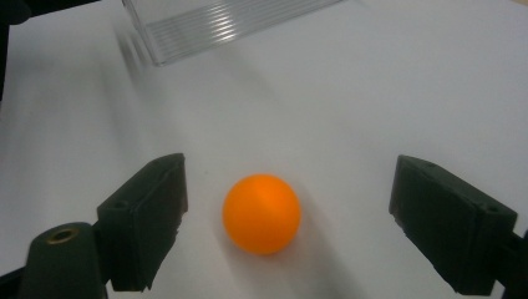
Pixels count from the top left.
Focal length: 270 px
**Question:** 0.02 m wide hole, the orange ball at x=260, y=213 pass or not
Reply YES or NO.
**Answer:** NO

